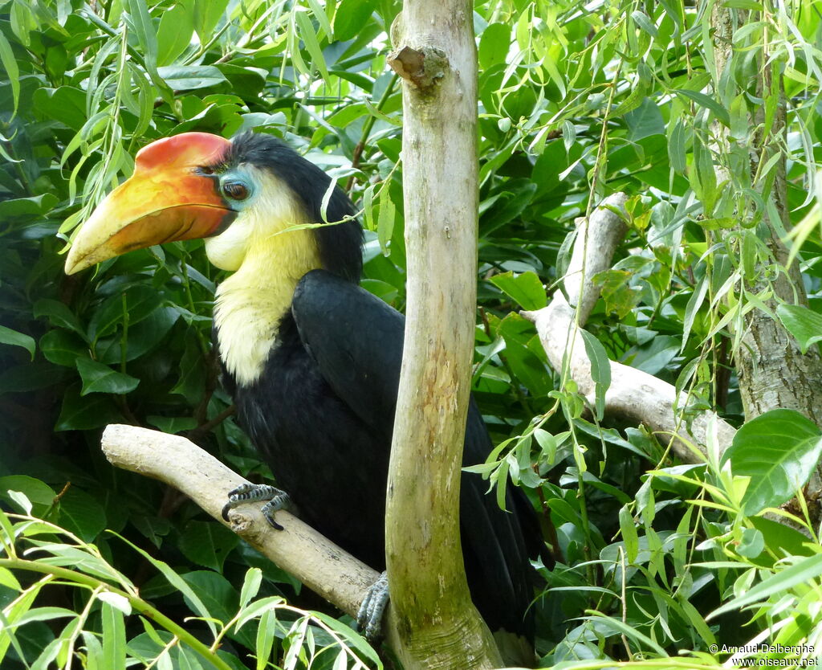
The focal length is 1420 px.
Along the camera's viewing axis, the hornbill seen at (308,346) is 1.133 m out.
